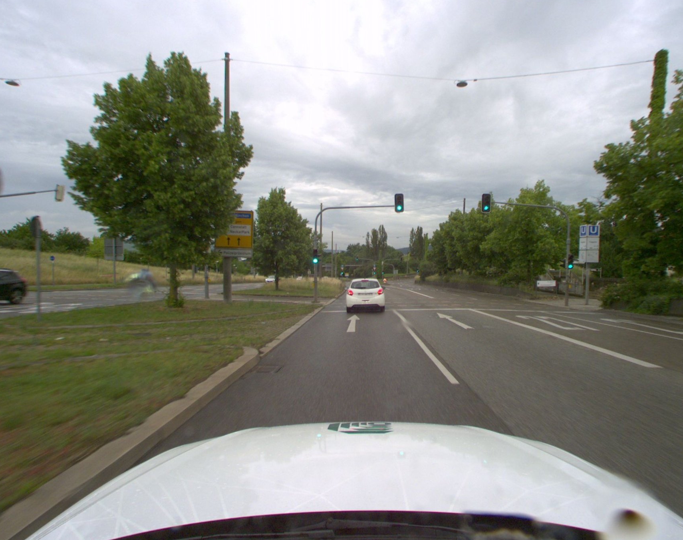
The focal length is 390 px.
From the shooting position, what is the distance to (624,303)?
56.5 feet

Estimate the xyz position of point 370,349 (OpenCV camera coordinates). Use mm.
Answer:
(616, 1629, 7955)

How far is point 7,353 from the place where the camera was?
6.87m

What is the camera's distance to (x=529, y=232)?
1119 inches

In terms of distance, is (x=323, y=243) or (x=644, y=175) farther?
(x=323, y=243)

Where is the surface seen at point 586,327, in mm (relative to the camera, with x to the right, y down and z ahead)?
(6878, 1596, 10623)

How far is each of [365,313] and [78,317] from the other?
9494mm

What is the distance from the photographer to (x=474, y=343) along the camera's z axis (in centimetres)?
828

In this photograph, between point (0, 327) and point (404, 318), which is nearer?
point (0, 327)

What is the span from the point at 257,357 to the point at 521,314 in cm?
1070

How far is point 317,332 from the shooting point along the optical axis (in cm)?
1079

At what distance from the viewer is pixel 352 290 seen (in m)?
15.9

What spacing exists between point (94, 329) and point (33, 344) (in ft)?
6.84

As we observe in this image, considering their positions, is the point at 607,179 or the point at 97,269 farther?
the point at 97,269

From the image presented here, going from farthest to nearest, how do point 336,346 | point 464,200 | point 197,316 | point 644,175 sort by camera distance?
point 464,200 > point 644,175 > point 197,316 > point 336,346

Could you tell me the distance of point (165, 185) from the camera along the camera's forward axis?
1318 cm

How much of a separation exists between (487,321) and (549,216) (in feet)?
72.5

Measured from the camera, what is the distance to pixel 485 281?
128 feet

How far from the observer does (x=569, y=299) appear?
2498cm

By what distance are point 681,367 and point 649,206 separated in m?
11.9

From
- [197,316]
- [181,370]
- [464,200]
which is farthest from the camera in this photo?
[464,200]

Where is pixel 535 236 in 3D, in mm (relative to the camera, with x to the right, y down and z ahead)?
(14220, -2395, 27831)

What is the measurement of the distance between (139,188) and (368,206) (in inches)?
482
